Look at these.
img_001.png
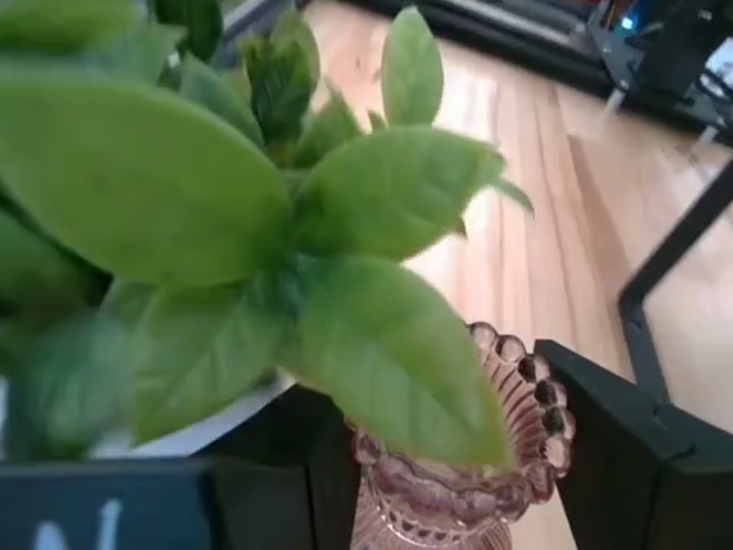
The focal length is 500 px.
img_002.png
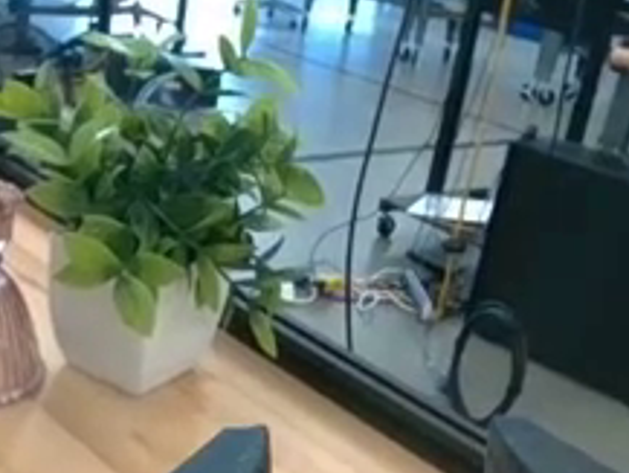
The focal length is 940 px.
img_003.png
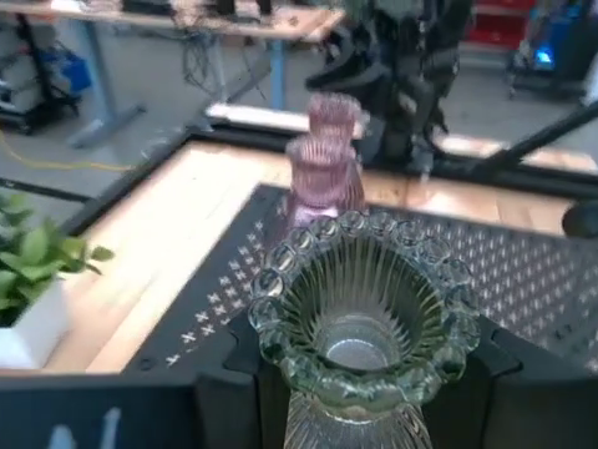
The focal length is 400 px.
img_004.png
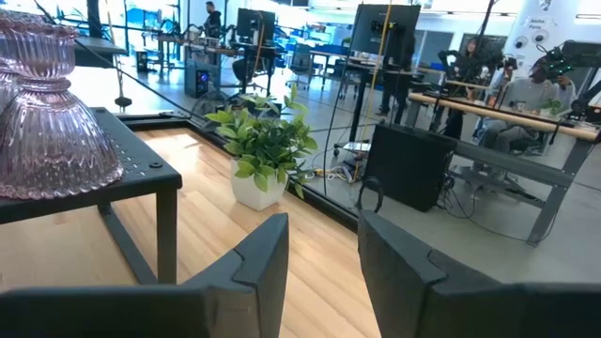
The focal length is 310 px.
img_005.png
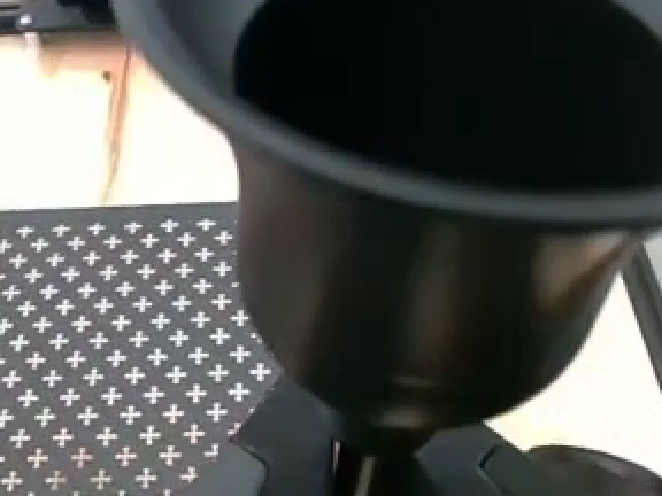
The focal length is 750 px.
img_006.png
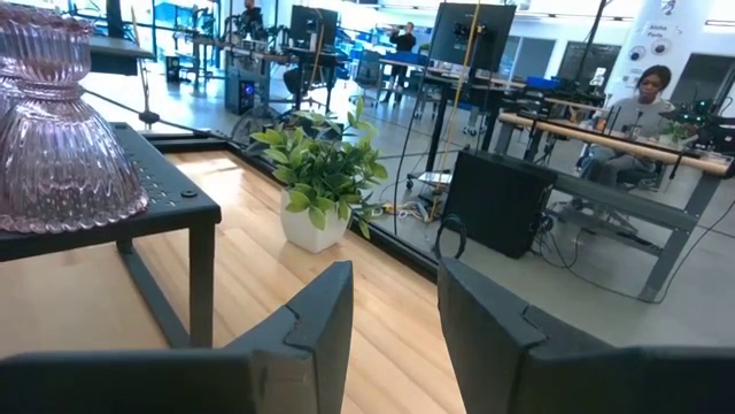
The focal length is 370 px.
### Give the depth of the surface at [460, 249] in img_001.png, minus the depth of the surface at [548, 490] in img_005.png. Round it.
20 cm

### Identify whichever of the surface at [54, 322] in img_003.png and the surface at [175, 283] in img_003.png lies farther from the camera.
the surface at [175, 283] in img_003.png

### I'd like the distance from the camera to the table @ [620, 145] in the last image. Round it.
201 cm

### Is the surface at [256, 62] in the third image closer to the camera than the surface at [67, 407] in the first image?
no

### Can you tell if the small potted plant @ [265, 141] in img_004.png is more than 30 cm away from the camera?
yes

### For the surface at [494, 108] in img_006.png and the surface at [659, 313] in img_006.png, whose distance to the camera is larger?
the surface at [494, 108] in img_006.png

